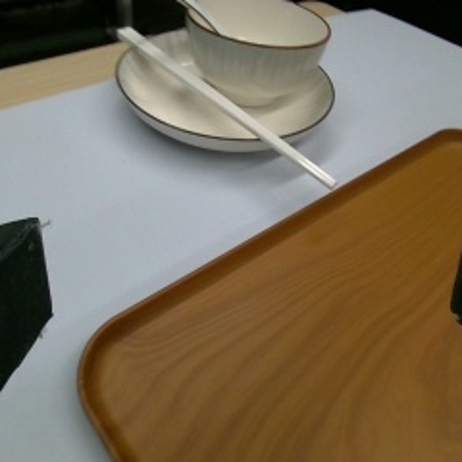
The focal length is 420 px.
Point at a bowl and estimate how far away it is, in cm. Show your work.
Location: (256, 62)
Edges: (191, 52), (322, 52)
Size in the image = 322 - 191 = 131 px
Real size ~ 10.0 cm
Distance from the camera = focal length * real size / size in the image = 420 * 10.0 / 131 = 32.1 cm
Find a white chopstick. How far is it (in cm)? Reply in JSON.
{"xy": [129, 35], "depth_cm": 35.6}
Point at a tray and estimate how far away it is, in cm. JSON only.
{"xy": [299, 357], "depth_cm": 21.3}
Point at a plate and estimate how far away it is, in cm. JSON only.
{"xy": [166, 102], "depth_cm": 35.1}
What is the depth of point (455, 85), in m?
0.453
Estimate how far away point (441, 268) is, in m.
0.265
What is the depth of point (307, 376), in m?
0.206
